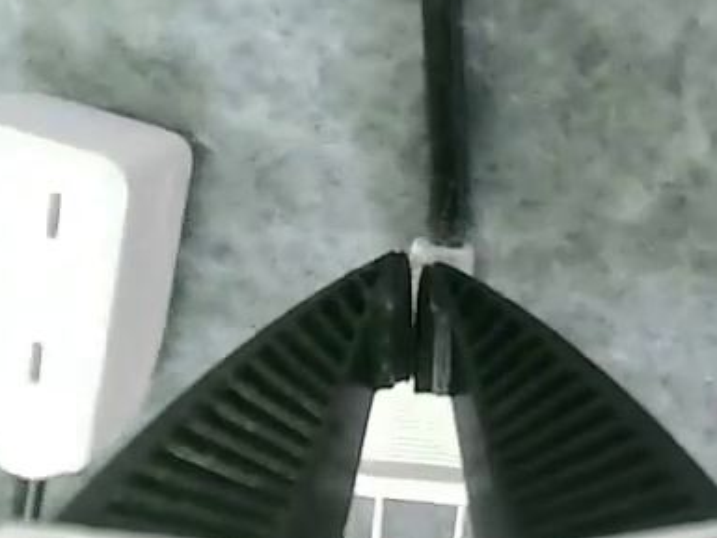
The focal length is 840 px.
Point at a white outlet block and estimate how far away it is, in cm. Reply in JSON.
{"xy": [38, 282], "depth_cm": 11.1}
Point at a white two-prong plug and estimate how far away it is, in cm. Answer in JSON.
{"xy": [412, 449], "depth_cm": 12.6}
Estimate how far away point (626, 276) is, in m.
0.121
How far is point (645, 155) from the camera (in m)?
0.115
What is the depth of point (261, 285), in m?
0.131
